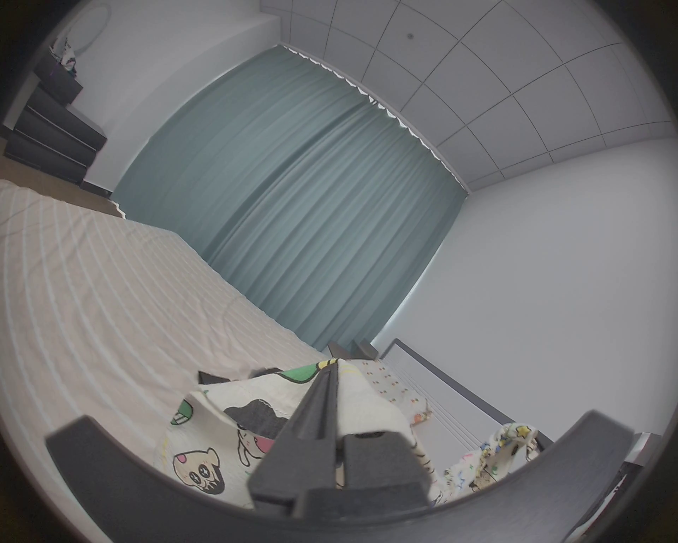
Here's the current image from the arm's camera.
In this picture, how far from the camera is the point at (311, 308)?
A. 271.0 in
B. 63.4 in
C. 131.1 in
B. 63.4 in

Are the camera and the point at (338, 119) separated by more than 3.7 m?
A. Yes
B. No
B. No

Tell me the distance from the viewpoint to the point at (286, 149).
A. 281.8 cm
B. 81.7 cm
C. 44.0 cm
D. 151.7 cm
D. 151.7 cm

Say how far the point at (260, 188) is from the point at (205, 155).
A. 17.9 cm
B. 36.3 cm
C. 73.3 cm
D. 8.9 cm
C. 73.3 cm

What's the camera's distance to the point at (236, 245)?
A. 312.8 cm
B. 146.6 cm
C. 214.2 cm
B. 146.6 cm

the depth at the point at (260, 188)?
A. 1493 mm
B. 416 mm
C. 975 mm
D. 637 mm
A. 1493 mm

